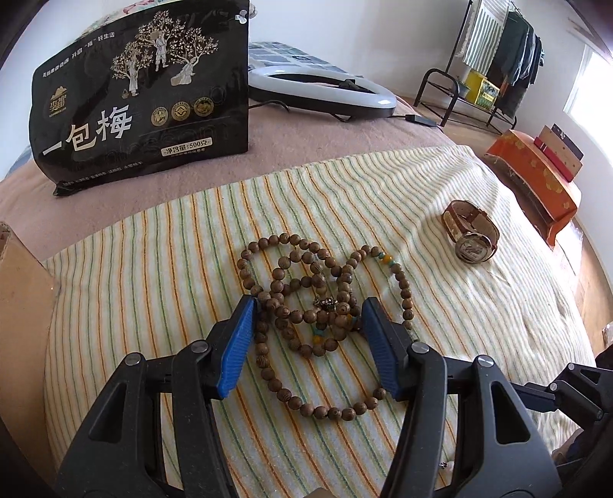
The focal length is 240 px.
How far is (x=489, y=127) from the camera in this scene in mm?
1912

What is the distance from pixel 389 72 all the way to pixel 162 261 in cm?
199.9

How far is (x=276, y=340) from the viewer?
0.110 m

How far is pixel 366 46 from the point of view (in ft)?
3.942

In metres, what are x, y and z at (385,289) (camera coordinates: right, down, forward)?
(0.048, 0.029, 0.136)

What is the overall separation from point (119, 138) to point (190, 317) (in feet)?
0.553

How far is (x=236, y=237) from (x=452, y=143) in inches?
15.18

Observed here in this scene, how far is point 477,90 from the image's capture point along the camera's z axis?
4.061 feet

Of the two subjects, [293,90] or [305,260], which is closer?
[305,260]

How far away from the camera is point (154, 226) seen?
0.137 m

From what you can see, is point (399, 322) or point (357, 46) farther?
point (357, 46)

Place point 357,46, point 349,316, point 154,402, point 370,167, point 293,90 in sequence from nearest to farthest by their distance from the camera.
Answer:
point 154,402, point 349,316, point 370,167, point 293,90, point 357,46

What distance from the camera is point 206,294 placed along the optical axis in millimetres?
119

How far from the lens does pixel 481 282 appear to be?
0.152 metres

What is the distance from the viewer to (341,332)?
4.44 inches

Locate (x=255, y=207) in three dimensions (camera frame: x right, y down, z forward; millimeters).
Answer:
(-36, -24, 160)

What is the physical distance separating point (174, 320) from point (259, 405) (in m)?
0.062

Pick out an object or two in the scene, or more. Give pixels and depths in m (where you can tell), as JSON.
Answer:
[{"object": "wooden bead necklace", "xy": [307, 307]}, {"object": "black snack bag", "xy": [142, 100], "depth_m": 0.134}, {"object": "watch", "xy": [472, 231], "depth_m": 0.154}, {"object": "striped towel", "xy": [153, 268], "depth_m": 0.120}]
